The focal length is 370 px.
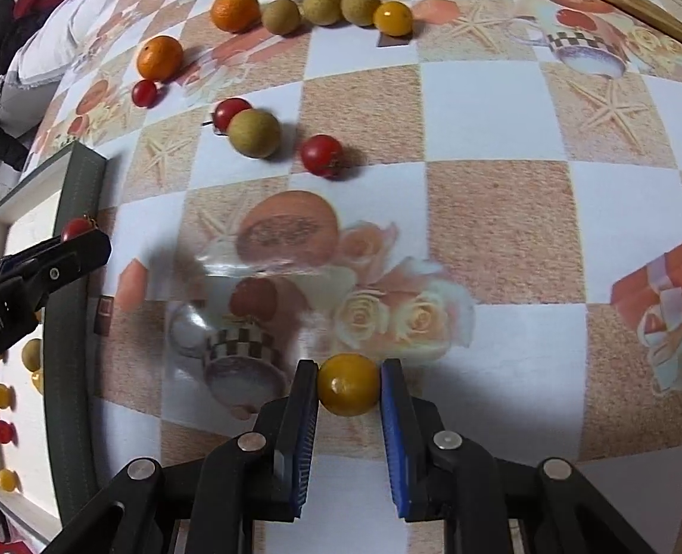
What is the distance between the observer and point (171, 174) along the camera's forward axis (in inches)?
7.89

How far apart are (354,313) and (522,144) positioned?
10.6 centimetres

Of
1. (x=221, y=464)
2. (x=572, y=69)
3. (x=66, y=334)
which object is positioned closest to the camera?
(x=221, y=464)

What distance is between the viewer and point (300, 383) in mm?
102

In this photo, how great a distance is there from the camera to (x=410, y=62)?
0.17 metres

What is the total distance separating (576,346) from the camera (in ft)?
0.39

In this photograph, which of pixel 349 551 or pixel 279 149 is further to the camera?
pixel 279 149

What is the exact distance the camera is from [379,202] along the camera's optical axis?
0.15 metres

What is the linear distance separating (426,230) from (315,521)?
13.3 cm

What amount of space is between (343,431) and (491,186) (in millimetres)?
118

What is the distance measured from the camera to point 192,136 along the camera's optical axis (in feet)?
0.67

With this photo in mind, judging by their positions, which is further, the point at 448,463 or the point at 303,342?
the point at 303,342

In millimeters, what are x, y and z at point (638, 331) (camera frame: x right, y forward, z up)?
(119, 110, -22)

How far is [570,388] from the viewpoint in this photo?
0.378ft

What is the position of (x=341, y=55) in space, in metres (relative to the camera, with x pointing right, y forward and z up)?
(0.000, 0.183, 0.128)

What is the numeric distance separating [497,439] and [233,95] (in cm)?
23.0

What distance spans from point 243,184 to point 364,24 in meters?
0.12

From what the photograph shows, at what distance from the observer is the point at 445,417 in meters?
0.13

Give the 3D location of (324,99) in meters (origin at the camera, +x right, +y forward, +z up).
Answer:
(-0.009, 0.178, 0.094)

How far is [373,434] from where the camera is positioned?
0.14 m

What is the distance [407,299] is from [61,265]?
0.484 ft

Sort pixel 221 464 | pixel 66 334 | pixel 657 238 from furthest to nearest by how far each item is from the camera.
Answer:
pixel 66 334 → pixel 657 238 → pixel 221 464

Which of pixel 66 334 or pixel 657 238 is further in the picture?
pixel 66 334
